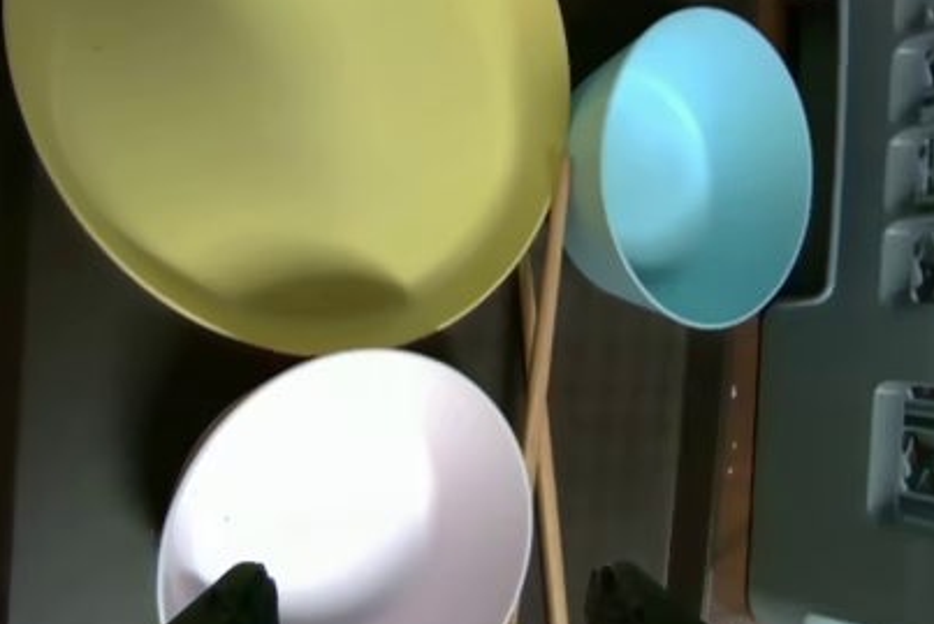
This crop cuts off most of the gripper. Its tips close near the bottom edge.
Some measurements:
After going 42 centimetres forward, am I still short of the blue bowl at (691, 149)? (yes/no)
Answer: No.
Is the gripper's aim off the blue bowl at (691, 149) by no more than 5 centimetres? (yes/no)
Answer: No.
